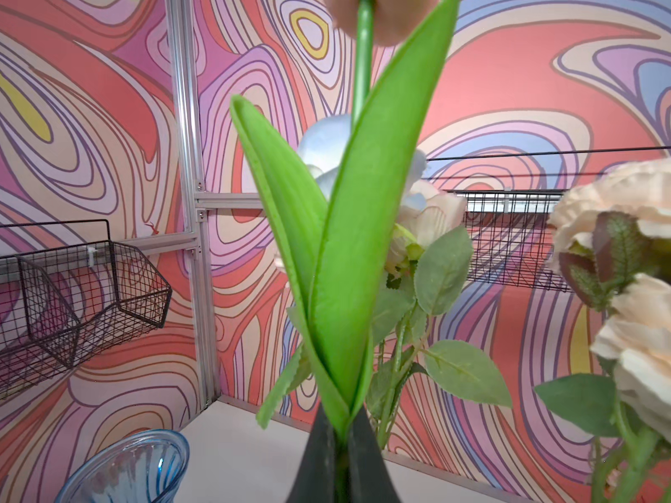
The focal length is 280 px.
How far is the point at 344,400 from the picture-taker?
3.14 inches

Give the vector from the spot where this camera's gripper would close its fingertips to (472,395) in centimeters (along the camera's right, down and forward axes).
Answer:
(8.8, 3.6, 8.5)

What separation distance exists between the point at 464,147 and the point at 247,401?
70.8 centimetres

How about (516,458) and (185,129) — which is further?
(185,129)

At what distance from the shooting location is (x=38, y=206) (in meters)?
0.42

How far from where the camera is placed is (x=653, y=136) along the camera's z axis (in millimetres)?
363

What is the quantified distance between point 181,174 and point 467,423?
74.9cm

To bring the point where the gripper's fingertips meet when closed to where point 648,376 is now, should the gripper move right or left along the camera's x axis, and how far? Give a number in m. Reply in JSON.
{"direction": "right", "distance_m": 0.102}

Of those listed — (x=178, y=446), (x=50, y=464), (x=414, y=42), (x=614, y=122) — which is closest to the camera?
(x=414, y=42)

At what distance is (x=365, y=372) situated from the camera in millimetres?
84

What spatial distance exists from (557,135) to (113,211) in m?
0.74

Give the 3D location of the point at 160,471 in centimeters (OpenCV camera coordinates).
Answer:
(-17.3, 20.5, 28.0)

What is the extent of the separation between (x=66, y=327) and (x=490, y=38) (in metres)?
0.79

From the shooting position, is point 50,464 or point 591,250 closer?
point 591,250

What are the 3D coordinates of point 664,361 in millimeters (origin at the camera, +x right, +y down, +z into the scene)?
(104, 33, 89)

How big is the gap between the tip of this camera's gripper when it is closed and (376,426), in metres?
0.12

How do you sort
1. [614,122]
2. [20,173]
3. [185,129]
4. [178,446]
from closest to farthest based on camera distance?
[178,446]
[614,122]
[20,173]
[185,129]

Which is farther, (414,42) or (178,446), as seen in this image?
(178,446)

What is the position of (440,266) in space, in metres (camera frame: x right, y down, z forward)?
(0.072, 0.010, 0.194)

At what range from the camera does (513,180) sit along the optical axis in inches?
17.00

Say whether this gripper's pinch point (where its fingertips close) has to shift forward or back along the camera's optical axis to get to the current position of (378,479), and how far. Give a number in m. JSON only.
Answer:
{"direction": "back", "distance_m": 0.033}

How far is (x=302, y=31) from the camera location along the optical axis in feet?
1.74

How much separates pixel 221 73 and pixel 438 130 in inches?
18.42

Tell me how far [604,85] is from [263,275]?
645 mm

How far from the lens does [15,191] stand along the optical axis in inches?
15.81

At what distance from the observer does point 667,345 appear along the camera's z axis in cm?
8.8

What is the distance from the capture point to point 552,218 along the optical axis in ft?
0.49
